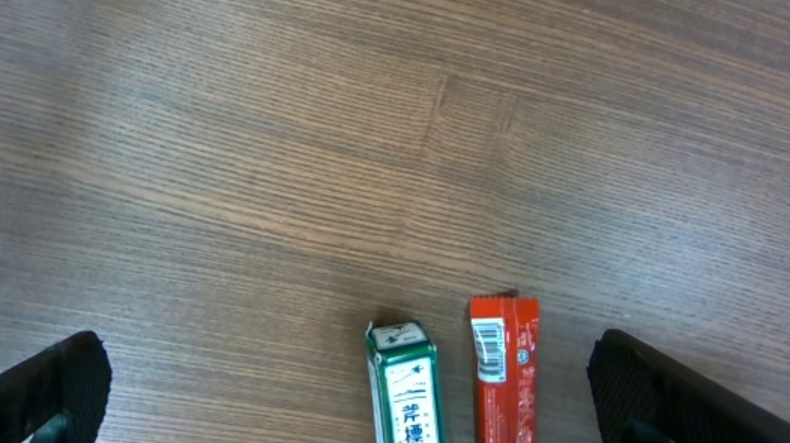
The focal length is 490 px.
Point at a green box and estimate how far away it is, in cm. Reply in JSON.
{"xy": [403, 352], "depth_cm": 22.3}
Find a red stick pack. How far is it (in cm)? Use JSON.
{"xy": [503, 314], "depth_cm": 24.7}
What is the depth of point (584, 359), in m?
0.26
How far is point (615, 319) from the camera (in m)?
0.26
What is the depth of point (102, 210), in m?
0.23
